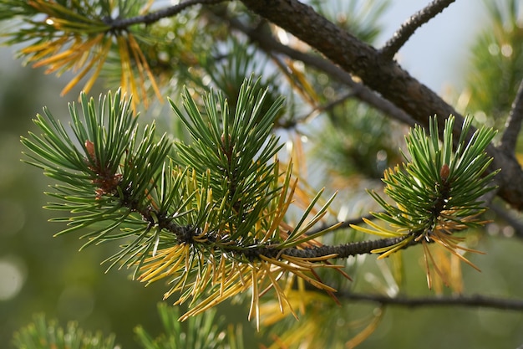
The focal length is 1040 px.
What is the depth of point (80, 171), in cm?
48.5
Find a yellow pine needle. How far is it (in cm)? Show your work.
Pixel: (144, 65)
Edges: (129, 34), (160, 100)
Span in the image = sqrt((160 - 129)**2 + (100 - 34)**2) = 73 px
Actual span ~ 5.0 cm
Distance = focal length * actual span / span in the image = 1040 * 5.0 / 73 = 71.2 cm
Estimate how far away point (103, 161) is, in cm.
47.8
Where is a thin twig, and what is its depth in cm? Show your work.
Pixel: (342, 224)
Edges: (307, 233), (375, 217)
Span in the image = sqrt((375 - 307)**2 + (233 - 217)**2) = 70 px
Actual span ~ 4.2 cm
Distance = focal length * actual span / span in the image = 1040 * 4.2 / 70 = 62.4 cm
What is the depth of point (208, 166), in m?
0.504
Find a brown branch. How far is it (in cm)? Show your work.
Pixel: (323, 68)
Edges: (221, 17), (413, 120)
Span in the image = sqrt((413 - 221)**2 + (120 - 17)**2) = 218 px
Actual span ~ 15.6 cm
Distance = focal length * actual span / span in the image = 1040 * 15.6 / 218 = 74.4 cm
